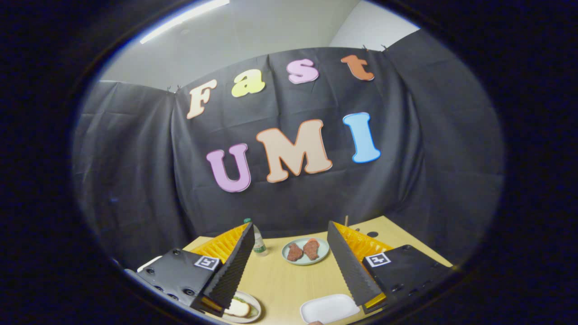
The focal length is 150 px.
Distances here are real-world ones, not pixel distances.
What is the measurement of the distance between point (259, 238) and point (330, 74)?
1.038 metres

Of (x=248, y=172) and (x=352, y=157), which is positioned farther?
(x=248, y=172)

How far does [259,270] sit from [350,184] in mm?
656

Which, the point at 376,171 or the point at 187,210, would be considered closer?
the point at 376,171

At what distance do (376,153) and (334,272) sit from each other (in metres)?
0.683

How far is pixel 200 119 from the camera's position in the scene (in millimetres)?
815

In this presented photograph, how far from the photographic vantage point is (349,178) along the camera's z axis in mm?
752

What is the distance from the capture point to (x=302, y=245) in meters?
0.594

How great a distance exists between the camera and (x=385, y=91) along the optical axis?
0.635 meters

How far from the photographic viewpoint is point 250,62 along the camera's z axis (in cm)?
72.3

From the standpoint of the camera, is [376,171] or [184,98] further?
[184,98]

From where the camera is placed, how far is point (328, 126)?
0.729m

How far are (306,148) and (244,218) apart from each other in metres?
0.604

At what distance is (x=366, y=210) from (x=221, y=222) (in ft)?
3.012

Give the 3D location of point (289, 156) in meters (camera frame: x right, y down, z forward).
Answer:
(-0.020, -0.073, 0.776)

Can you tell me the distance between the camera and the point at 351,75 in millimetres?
653

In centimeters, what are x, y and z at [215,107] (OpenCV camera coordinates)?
(-50.8, -45.5, 79.6)

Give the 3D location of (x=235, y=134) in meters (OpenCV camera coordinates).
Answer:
(-0.335, -0.226, 0.800)

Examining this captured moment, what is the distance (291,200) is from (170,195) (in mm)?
834

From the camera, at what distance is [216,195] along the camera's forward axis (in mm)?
846

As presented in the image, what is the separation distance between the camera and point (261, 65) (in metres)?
0.719
